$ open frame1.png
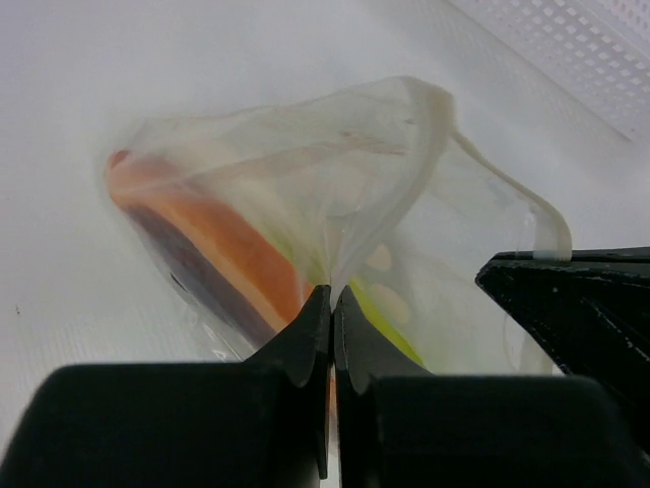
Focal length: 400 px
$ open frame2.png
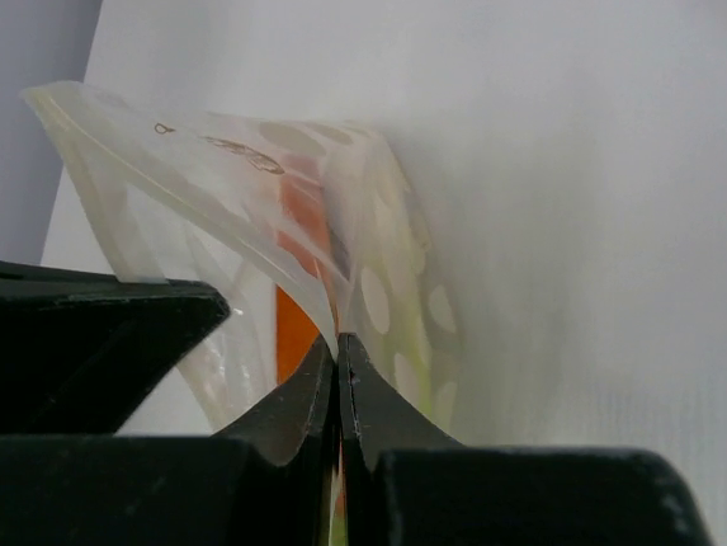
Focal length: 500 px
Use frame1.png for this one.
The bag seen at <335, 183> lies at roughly 31.7 centimetres from the camera.
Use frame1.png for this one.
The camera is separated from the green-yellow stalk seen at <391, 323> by 32.4 centimetres.
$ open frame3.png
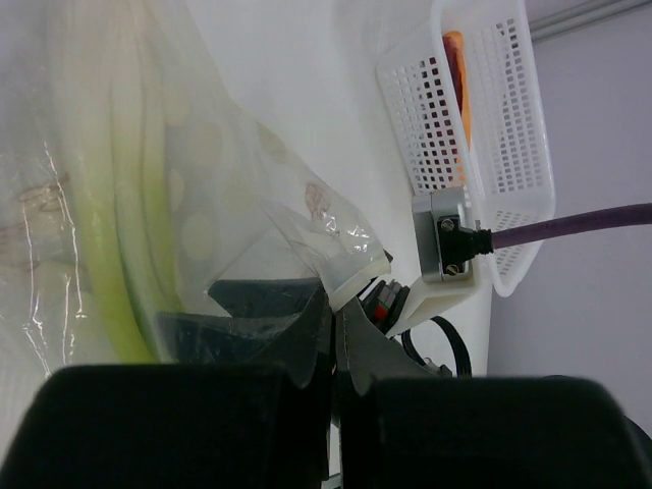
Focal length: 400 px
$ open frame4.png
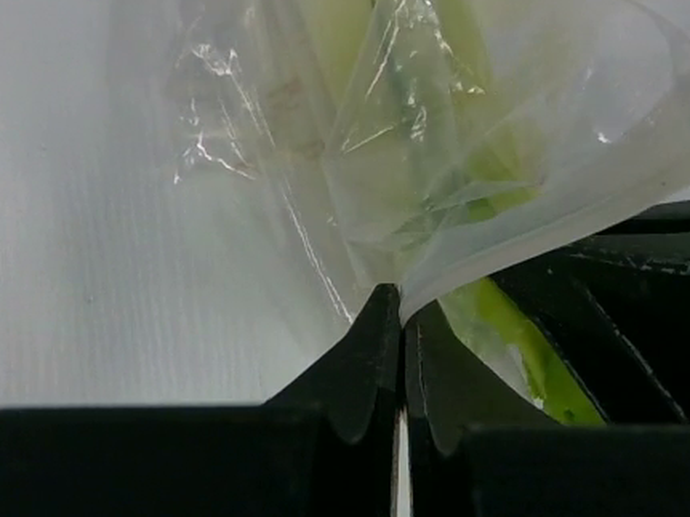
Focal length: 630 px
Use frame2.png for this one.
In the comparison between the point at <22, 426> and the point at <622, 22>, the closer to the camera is the point at <22, 426>.
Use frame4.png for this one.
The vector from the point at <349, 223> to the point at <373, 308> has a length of 10.2 centimetres.
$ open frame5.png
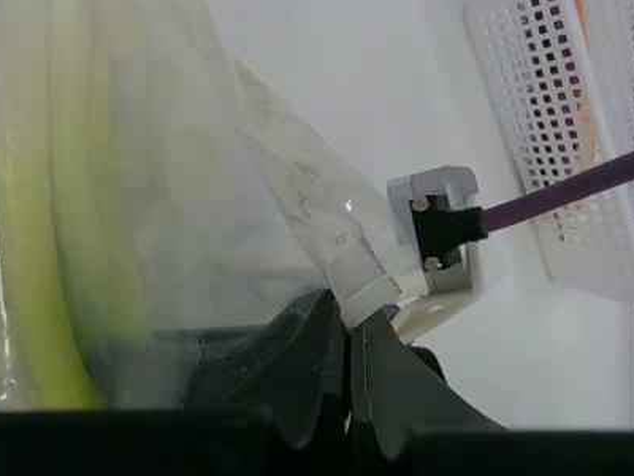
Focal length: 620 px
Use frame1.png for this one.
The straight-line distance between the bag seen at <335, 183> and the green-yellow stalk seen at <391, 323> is 12.2 centimetres.
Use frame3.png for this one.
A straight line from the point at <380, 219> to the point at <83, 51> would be 32.4 centimetres long.
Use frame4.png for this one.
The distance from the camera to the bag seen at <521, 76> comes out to 25.1 centimetres.
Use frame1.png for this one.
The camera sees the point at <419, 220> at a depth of 32.9 centimetres.
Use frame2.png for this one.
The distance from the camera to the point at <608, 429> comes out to 24.8 centimetres.
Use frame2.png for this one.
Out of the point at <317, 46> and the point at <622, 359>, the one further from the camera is the point at <317, 46>.
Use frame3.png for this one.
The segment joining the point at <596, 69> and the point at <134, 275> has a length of 79.0 centimetres.
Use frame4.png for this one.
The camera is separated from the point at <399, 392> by 9.4 centimetres.
